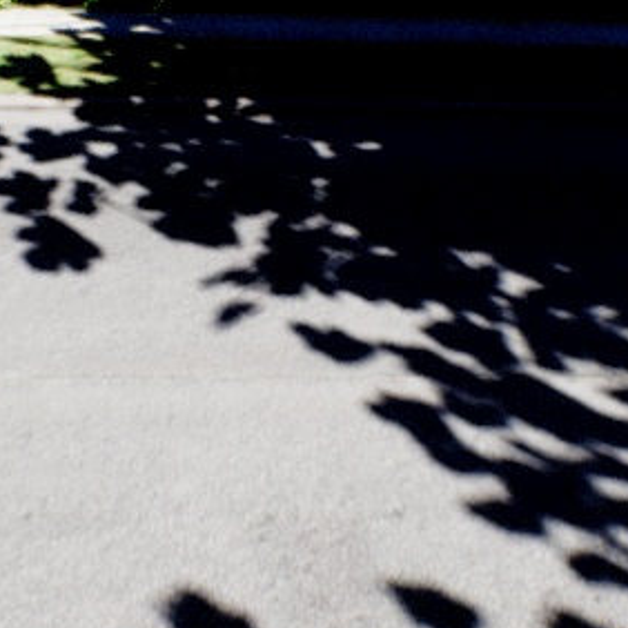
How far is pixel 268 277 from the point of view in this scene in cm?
629

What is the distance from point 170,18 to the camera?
1041 centimetres

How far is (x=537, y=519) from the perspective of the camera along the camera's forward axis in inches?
193

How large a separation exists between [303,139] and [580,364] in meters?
3.93

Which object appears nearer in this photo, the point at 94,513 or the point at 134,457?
the point at 94,513

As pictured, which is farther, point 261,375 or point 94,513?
point 261,375

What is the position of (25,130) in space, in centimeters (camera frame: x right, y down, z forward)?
(-335, -213, 766)

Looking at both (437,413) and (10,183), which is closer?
(437,413)

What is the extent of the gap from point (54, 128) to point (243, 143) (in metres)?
2.23

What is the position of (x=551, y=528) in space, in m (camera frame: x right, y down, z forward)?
(1.40, 1.28, 4.87)

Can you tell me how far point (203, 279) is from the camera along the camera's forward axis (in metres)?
6.14

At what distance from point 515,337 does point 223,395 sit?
8.09ft

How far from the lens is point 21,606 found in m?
3.94

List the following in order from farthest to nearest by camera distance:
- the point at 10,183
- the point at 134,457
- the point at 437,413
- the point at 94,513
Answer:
the point at 10,183, the point at 437,413, the point at 134,457, the point at 94,513

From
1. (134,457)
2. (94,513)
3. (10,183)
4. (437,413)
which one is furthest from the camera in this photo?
(10,183)

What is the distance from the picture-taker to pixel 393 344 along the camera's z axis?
19.3 feet

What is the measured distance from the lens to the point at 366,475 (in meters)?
4.93

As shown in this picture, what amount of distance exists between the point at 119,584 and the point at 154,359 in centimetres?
173

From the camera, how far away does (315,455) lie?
4.98m

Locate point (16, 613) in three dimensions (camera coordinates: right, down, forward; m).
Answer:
(-1.65, 1.62, 3.91)

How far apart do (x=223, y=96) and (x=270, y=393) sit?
4704mm

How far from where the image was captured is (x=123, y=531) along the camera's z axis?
172 inches

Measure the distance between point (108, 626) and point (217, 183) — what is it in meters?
4.54
